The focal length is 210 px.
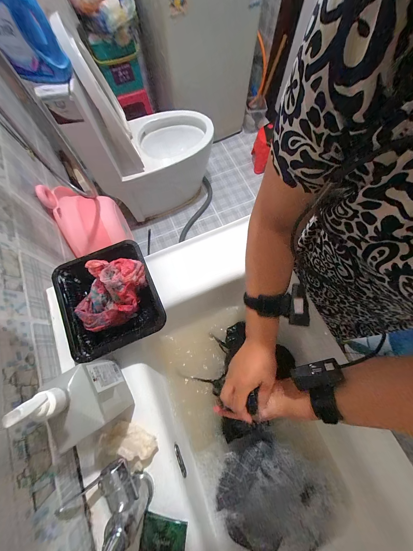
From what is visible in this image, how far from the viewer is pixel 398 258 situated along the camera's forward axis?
9.29 inches

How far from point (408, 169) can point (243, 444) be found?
52.5cm

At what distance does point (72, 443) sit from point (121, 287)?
22.0cm

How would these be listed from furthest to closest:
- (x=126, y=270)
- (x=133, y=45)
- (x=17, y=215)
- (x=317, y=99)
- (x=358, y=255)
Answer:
(x=133, y=45)
(x=17, y=215)
(x=126, y=270)
(x=358, y=255)
(x=317, y=99)

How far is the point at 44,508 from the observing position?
0.823 feet

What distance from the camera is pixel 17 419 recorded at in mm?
192

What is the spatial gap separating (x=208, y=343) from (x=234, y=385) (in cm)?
17.8

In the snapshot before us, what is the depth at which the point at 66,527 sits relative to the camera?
0.27 metres

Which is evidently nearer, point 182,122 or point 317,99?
point 317,99

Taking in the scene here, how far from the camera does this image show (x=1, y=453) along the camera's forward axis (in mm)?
230

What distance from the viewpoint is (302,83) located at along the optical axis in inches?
6.84

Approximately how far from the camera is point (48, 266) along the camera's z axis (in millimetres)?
467

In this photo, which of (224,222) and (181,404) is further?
(224,222)

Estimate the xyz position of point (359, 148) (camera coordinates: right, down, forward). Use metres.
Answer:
(0.125, -0.104, 0.172)

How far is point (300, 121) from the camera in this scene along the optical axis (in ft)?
0.62

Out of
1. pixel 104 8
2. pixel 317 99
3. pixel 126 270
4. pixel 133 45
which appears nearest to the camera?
pixel 317 99

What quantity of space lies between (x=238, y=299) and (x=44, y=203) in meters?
0.57

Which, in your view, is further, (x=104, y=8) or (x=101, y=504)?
(x=104, y=8)

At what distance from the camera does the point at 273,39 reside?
4.069 feet

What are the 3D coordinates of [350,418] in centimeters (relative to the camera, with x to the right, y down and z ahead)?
(21.4, 21.4, 30.6)

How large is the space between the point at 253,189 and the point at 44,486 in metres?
1.55

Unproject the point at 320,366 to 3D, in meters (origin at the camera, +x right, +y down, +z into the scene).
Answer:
(0.175, 0.140, 0.318)

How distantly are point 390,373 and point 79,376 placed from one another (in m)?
0.44
